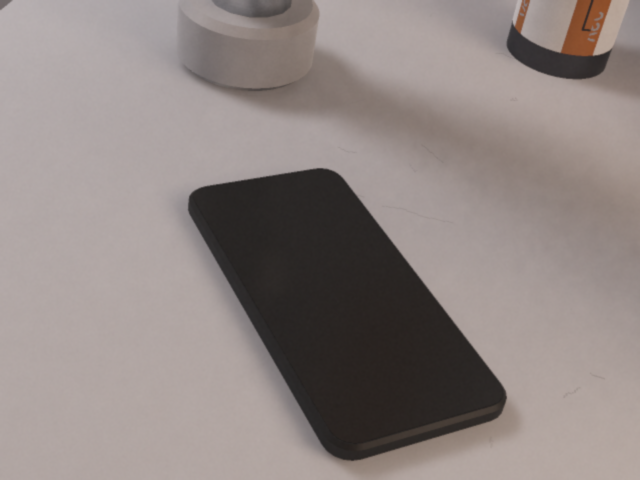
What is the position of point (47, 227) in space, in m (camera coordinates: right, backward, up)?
(-0.110, -0.417, 0.005)

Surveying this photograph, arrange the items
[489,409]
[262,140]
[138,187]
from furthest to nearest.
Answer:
[262,140] > [138,187] > [489,409]

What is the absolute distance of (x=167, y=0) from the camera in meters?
0.584

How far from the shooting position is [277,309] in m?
0.387

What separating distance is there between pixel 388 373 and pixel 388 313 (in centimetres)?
3.2

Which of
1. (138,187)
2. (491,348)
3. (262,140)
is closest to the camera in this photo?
(491,348)

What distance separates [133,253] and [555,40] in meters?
0.279

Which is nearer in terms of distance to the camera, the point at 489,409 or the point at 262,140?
the point at 489,409

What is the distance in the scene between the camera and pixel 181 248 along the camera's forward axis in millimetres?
419

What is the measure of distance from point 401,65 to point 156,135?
6.06 inches

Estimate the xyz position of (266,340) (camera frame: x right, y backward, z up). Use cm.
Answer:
(-2.0, -37.8, -3.7)

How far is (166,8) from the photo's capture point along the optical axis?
0.576 meters

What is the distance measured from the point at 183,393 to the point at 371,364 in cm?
6.7

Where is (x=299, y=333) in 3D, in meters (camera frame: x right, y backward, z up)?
(-0.007, -0.378, -0.034)

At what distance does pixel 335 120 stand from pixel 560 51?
0.144m

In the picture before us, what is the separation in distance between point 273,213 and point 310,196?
0.021 m

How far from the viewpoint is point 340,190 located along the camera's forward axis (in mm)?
451

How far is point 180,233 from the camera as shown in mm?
426

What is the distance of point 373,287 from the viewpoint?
404mm

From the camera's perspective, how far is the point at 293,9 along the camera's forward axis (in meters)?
0.520

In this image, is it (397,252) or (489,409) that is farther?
(397,252)

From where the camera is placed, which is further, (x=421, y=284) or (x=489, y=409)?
(x=421, y=284)

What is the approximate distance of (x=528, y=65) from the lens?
0.582 m
